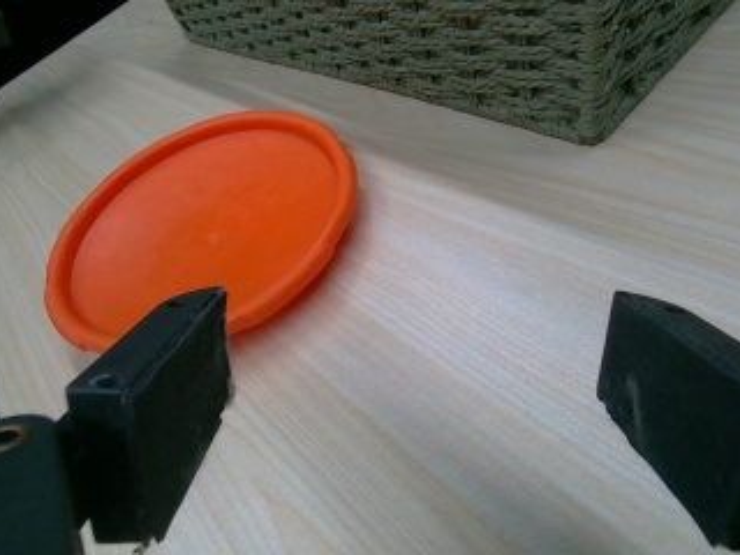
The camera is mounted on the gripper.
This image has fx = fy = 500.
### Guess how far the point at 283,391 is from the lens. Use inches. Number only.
7.1

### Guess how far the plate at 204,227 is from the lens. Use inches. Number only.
9.9

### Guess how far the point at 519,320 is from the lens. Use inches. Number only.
6.6

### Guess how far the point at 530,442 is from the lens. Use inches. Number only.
5.6

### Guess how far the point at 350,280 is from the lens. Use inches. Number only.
8.0

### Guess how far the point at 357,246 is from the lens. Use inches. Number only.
8.4

